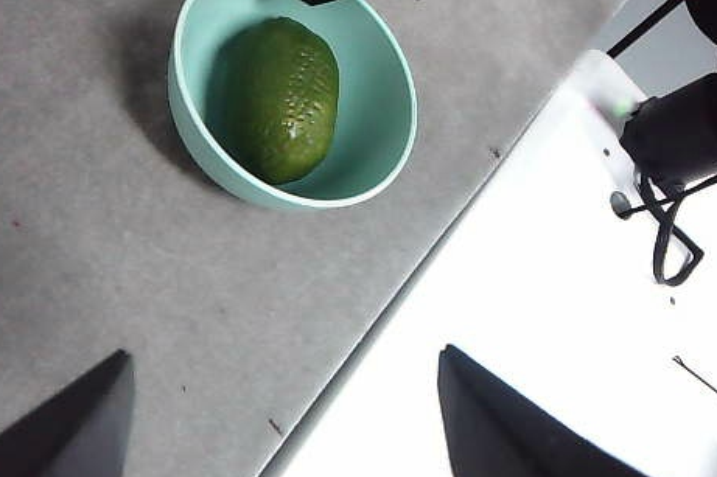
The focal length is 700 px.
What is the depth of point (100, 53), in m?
0.332
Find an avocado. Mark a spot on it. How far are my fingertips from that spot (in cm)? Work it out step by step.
Where the fingertips would meet: pixel (294, 367), depth ≈ 12.3 cm
Avocado: pixel (282, 100), depth ≈ 31.4 cm
Forward = object depth − fingertip depth = 31.4 − 12.3 = 19.1 cm
Right of the fingertips ≈ -0.4 cm
Down from the fingertips ≈ -7.3 cm
Distance = √(forward² + right² + down²) = √(19.1² + (-0.4)² + (-7.3)²) = 20.5 cm
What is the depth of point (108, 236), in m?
0.306
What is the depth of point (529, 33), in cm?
48.5
